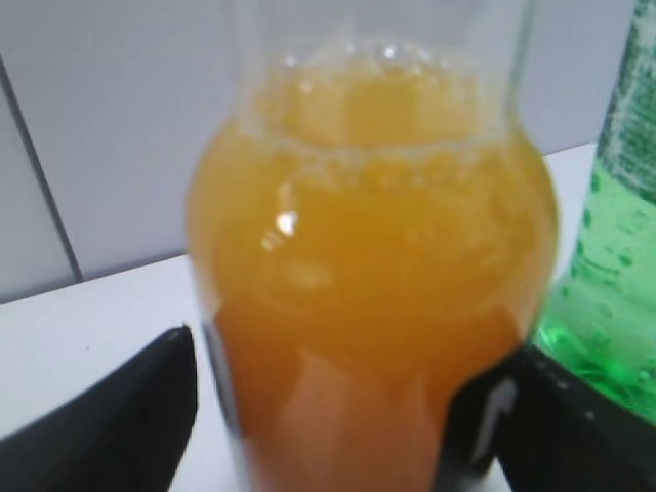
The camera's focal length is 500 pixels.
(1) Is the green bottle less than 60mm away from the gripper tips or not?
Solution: No.
